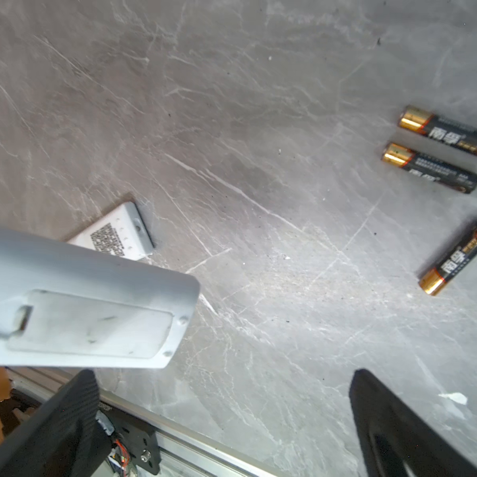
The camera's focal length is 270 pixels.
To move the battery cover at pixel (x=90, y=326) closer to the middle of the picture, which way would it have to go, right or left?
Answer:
Right
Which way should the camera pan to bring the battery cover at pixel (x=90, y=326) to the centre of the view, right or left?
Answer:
Left
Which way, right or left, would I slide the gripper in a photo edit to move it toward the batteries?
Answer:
Right
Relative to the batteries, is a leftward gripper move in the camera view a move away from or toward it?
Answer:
Away from
